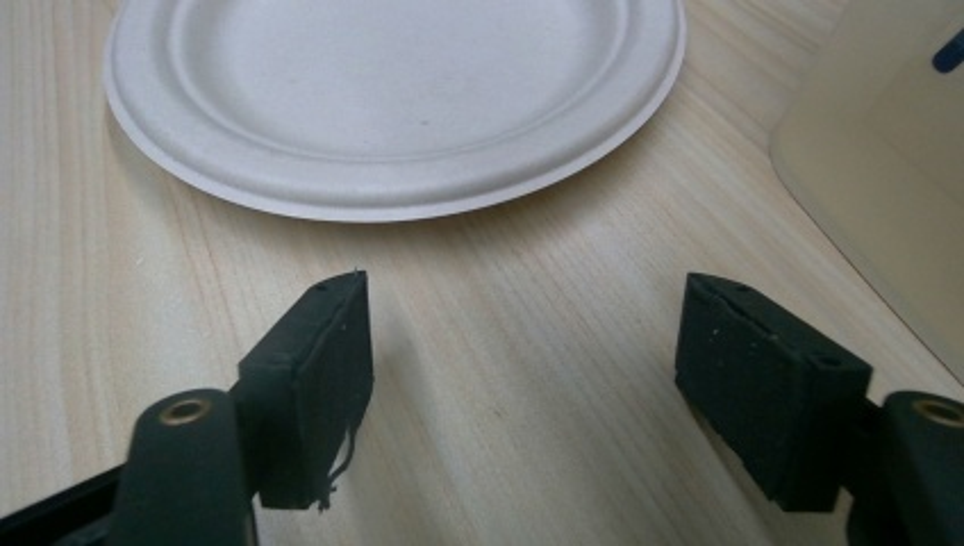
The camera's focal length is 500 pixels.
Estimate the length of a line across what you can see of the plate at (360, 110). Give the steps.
True span ≈ 14.5 cm
Edges: (112, 111), (653, 111)
Span in pixels = 653 − 112 = 541 px
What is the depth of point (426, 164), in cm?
11.8
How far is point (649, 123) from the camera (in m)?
0.146
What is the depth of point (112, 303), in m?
0.117
